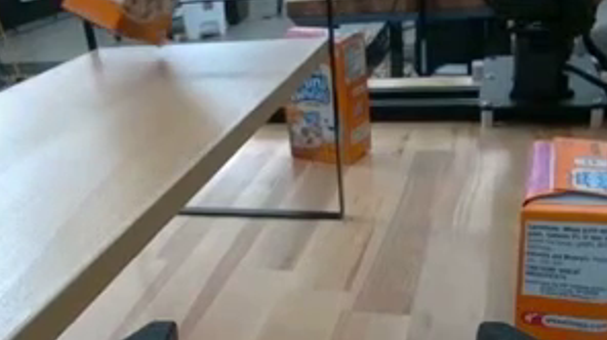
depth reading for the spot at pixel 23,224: 9 inches
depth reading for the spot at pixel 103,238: 9 inches
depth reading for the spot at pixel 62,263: 8 inches
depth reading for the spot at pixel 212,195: 24 inches
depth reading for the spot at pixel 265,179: 25 inches
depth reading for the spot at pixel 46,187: 11 inches
